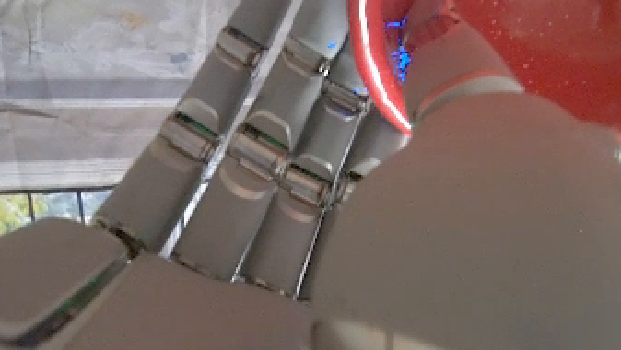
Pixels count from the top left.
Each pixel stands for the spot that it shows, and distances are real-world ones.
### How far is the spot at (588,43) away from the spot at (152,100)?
Approx. 433 mm.

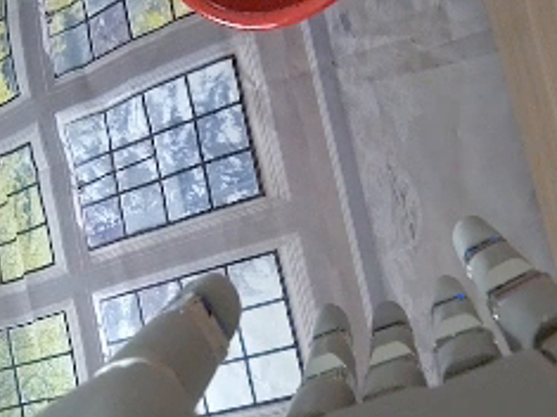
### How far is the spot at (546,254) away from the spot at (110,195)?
Approx. 539 mm.

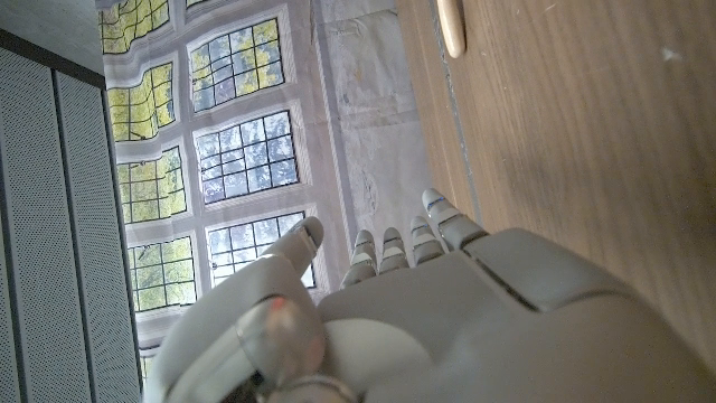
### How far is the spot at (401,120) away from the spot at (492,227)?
Approx. 366 mm.

